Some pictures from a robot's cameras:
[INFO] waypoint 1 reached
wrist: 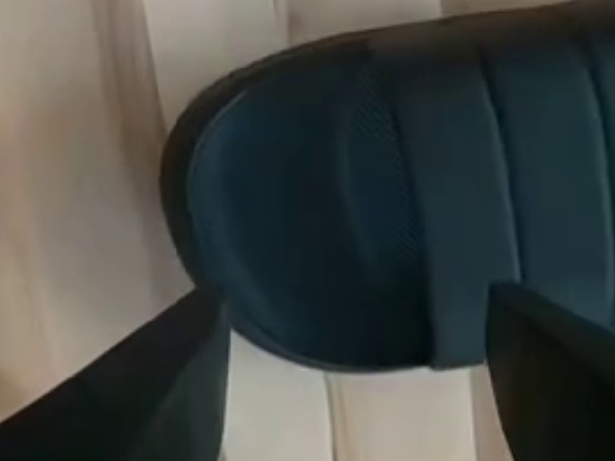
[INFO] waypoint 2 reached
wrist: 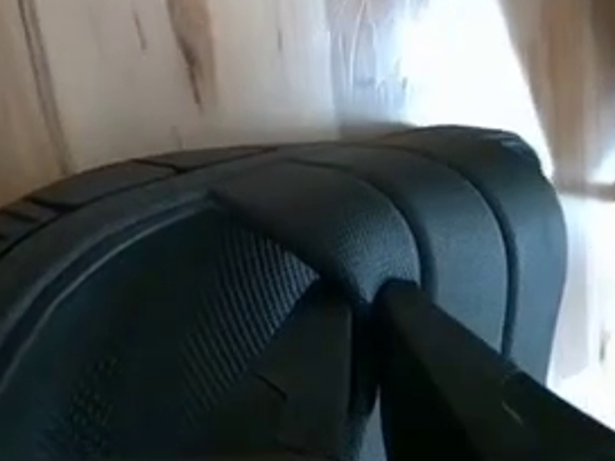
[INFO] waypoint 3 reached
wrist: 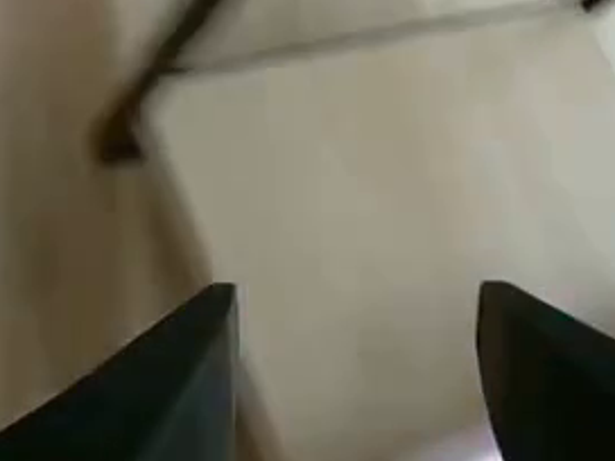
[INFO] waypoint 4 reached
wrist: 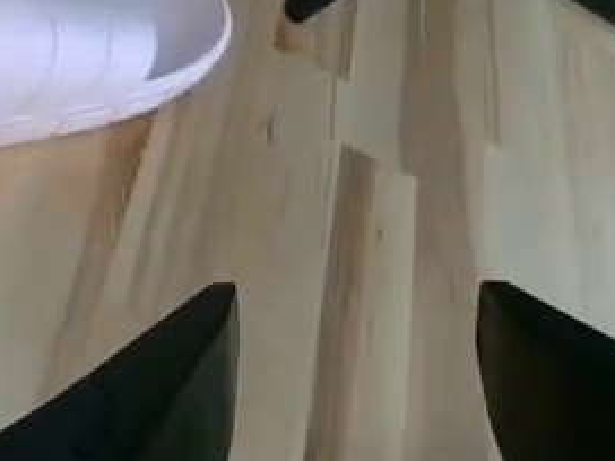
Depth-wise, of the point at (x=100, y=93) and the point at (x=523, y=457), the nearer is the point at (x=523, y=457).
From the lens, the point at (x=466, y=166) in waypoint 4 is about 39.5 cm away.
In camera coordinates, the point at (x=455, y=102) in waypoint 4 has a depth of 41.2 cm.
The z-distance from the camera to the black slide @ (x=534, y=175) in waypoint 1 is 17.7 cm.
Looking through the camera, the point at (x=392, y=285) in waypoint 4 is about 33.3 cm away.
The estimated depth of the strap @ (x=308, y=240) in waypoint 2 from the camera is 10.5 cm.
